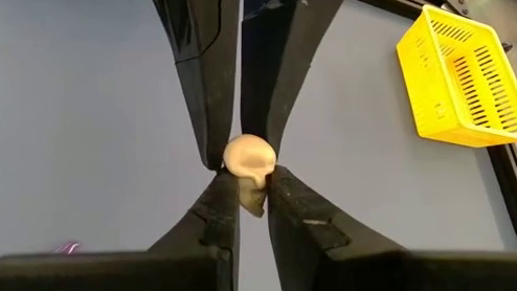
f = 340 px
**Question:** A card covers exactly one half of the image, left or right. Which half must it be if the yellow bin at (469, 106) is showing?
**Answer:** left

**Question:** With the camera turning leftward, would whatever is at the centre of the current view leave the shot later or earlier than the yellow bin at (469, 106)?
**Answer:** later

